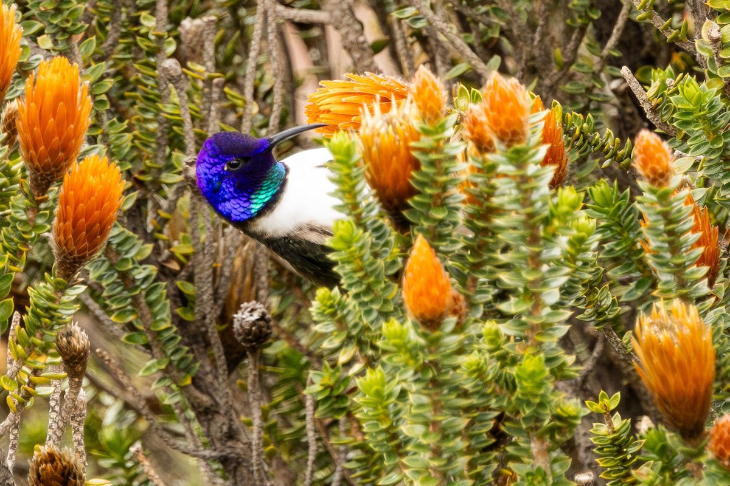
depth order the cone-shaped bud at <676, 365> vs the thin brown stick at <646, 102> - farther: The thin brown stick
depth order the surface at <568, 410> vs the surface at <636, 44> - farther: The surface at <636, 44>
Distance (the cone-shaped bud at <676, 365>, the surface at <524, 174>): 7 centimeters
the spiky orange bloom at <52, 121> z-depth: 39 centimeters
the surface at <651, 166> depth value: 35 centimeters
the spiky orange bloom at <52, 121> → the thin brown stick at <646, 102> length: 21 centimeters
the surface at <524, 174> range from camera: 34 centimeters
